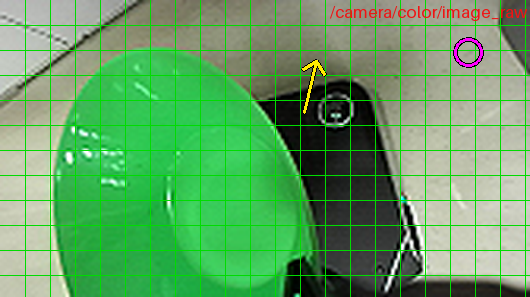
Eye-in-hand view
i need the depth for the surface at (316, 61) around 762 millimeters
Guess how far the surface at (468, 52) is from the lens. around 645 millimeters
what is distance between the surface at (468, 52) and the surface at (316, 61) around 343 millimeters
